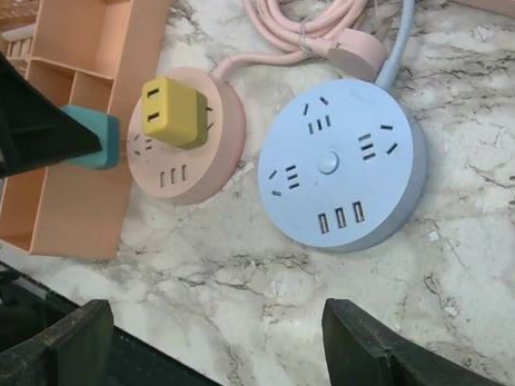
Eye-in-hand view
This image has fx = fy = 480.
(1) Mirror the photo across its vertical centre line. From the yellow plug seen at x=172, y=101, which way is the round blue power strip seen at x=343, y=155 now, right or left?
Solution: left
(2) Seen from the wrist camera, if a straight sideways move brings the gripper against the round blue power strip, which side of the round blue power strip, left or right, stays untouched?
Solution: right
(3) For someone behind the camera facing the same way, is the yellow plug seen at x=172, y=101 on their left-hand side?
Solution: yes
